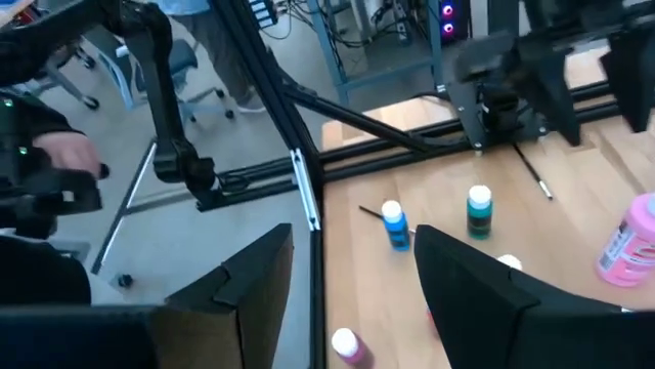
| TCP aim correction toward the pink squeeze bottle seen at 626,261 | 0.331 m to the right; 0.161 m down |
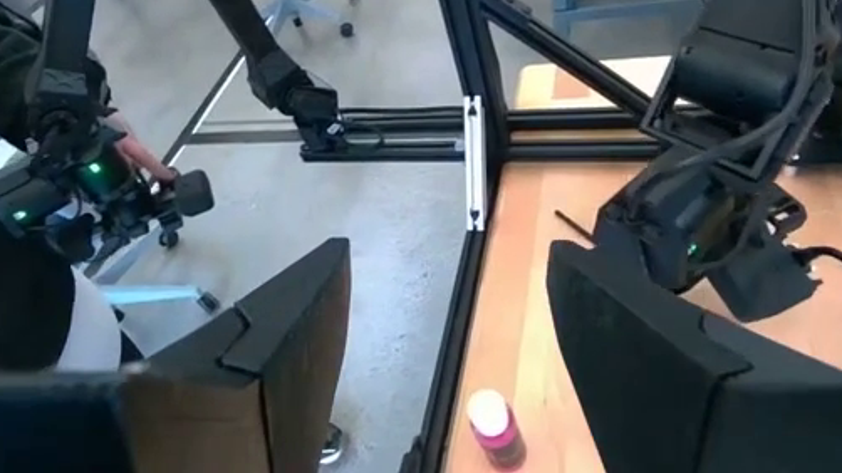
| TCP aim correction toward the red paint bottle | 0.054 m to the right; 0.250 m down |
